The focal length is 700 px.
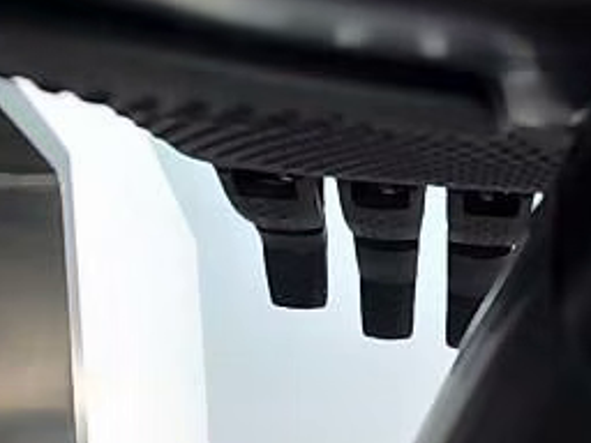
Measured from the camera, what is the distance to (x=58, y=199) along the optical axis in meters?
0.52

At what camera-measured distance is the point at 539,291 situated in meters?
0.05

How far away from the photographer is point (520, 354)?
56 mm

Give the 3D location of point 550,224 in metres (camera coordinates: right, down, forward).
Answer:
(0.020, 0.000, 0.055)

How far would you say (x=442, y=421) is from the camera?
6.8 cm

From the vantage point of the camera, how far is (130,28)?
0.07m

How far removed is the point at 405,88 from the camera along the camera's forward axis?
0.07 metres

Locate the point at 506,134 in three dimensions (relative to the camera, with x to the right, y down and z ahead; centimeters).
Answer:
(2.1, -0.9, 7.1)

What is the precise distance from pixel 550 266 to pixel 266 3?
0.096ft

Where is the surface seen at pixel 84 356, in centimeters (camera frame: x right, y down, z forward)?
(-13.2, 9.0, 49.9)

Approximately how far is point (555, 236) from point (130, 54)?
0.127 feet

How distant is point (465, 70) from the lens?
6.2 centimetres

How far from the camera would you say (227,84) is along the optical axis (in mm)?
71

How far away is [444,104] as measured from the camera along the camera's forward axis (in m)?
0.07
